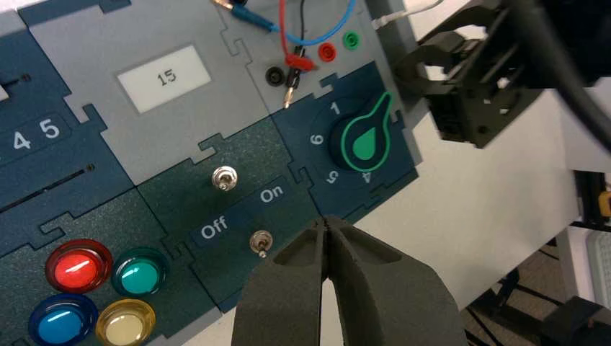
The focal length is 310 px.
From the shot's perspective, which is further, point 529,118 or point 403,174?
point 529,118

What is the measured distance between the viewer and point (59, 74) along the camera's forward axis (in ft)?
0.567

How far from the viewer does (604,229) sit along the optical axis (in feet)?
1.765

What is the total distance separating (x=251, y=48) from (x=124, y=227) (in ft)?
0.467

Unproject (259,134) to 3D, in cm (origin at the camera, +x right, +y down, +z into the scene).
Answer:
(-3.2, -2.8, 22.1)

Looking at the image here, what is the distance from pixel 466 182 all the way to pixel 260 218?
0.327 m

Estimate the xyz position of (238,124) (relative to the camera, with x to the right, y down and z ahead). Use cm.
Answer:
(-4.6, -3.4, 21.5)

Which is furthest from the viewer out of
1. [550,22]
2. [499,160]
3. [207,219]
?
[499,160]

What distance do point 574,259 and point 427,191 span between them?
460mm

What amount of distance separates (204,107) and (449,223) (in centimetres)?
36.0

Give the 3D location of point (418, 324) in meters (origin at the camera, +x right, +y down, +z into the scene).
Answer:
(0.025, 0.034, 0.069)

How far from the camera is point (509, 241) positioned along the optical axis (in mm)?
479

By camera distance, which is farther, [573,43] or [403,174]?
[403,174]

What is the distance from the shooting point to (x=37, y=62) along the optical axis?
0.168 meters

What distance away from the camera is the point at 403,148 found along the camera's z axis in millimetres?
272

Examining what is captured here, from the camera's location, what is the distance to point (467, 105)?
167 mm

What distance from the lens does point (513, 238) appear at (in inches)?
18.99

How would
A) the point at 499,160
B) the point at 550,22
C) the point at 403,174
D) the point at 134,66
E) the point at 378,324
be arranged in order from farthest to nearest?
the point at 499,160 → the point at 403,174 → the point at 134,66 → the point at 550,22 → the point at 378,324

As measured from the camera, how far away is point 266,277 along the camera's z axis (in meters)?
0.080

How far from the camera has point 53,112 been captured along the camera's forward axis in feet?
0.568

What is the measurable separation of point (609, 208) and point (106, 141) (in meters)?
0.711

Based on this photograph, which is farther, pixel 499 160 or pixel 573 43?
pixel 499 160

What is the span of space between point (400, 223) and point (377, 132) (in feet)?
0.633
